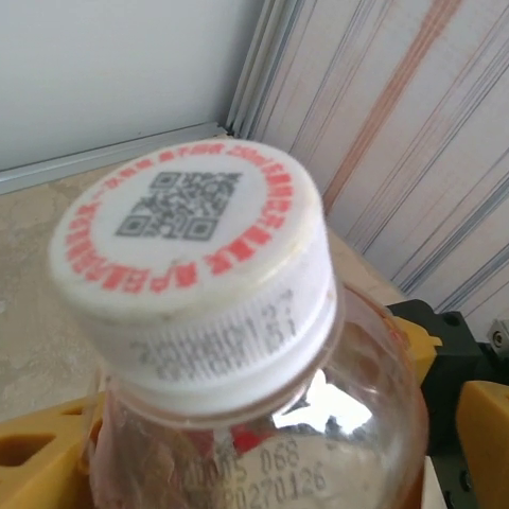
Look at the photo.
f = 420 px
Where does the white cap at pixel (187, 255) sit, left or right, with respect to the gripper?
Left
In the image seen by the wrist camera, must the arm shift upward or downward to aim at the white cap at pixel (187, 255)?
Up
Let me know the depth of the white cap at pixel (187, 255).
5.0cm
